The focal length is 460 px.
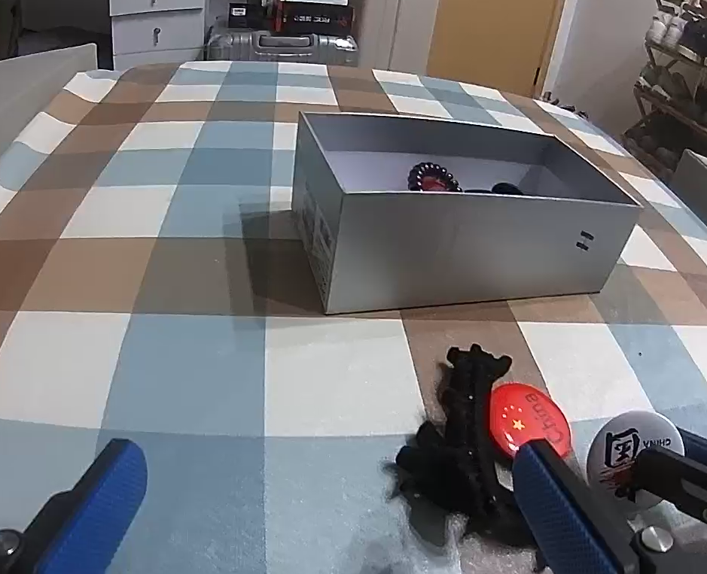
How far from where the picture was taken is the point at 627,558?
5.9 cm

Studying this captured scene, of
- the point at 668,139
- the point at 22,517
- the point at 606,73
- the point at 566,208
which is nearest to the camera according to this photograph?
the point at 22,517

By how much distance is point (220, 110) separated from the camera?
1.353 feet

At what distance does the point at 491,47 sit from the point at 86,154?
2333mm

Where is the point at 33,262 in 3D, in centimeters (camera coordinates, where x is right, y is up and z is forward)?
(-17.7, 1.7, 21.3)

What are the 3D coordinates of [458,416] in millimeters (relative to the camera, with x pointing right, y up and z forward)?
(38, -46, 161)

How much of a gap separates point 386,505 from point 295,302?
106 millimetres

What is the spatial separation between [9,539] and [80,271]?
0.186 meters

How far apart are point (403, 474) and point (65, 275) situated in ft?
0.632

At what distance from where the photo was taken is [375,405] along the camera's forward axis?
7.07 inches

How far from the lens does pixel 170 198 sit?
27.8 centimetres

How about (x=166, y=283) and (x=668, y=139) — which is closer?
(x=166, y=283)

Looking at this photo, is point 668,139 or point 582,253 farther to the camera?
point 668,139

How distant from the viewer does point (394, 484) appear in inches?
6.04

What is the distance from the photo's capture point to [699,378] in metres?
0.220

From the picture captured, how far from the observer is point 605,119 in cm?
195.1

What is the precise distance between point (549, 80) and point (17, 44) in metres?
2.609

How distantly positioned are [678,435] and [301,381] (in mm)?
156

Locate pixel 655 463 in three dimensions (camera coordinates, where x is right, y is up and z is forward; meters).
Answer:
(0.114, -0.063, 0.137)

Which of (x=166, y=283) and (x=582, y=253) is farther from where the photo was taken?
(x=582, y=253)

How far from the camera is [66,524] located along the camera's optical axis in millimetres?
64

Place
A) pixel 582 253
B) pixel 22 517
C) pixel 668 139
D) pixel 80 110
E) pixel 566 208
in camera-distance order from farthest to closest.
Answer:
1. pixel 668 139
2. pixel 80 110
3. pixel 582 253
4. pixel 566 208
5. pixel 22 517

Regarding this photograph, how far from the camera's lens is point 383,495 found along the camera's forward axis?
0.150 meters
